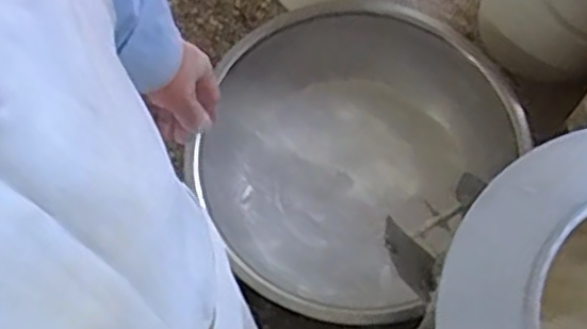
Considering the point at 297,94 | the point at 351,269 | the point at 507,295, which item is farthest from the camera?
the point at 297,94

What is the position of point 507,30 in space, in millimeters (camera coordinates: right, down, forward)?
(392, -246, 1427)

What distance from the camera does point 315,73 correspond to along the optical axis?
144.2 cm

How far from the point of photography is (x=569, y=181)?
0.607m

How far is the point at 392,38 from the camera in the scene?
1.348 m

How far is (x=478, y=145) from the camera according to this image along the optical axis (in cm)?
133.9

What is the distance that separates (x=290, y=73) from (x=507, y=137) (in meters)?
0.414

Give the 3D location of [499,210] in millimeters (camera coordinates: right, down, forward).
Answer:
(161, 36, 611)

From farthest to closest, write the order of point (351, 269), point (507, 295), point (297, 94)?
point (297, 94), point (351, 269), point (507, 295)

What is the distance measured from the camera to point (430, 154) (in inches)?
54.42

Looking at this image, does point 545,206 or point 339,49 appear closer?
point 545,206

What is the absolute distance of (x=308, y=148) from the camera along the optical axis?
141.7 centimetres

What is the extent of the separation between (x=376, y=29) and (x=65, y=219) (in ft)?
3.813

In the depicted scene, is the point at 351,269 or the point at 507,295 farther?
the point at 351,269

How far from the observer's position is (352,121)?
4.696ft

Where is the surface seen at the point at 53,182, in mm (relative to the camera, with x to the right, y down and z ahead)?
(-69, 5, 224)

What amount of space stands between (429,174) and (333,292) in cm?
27.1

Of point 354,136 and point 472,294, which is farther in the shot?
point 354,136

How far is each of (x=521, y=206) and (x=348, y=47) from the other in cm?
82.6

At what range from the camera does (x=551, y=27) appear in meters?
1.345

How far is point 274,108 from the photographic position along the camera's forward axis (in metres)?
1.443

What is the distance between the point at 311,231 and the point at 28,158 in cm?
115.3

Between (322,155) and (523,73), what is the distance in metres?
0.401
